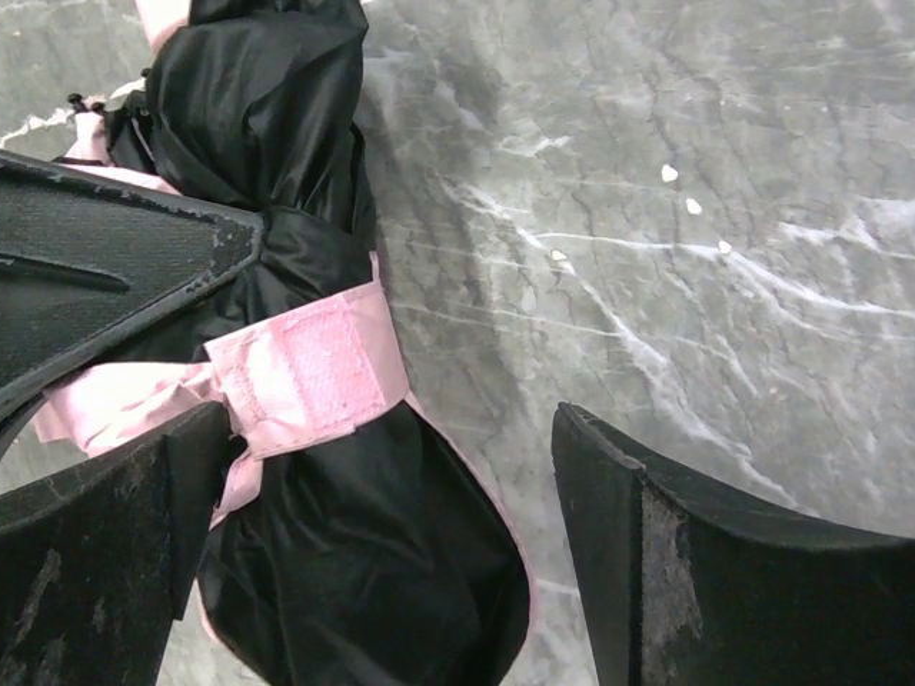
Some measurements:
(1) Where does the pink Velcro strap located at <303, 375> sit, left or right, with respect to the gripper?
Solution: Left, that's it.
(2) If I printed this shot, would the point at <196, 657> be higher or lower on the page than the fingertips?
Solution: The point at <196, 657> is lower in the shot.
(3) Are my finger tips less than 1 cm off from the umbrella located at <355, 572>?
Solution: no
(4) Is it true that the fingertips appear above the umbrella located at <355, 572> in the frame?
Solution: Yes.
